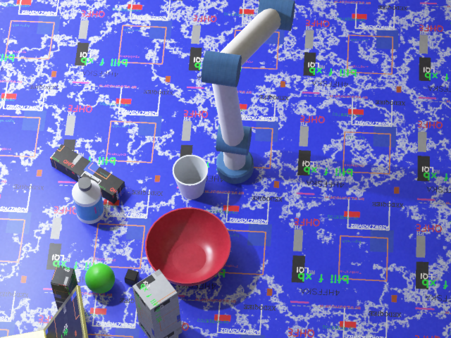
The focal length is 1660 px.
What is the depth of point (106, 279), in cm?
366.0
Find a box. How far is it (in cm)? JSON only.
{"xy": [157, 307], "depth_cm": 347.5}
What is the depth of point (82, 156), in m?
3.84
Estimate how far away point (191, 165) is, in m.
3.81
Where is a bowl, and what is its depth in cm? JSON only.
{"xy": [188, 246], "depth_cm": 375.6}
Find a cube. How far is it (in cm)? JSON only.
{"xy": [132, 277], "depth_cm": 369.7}
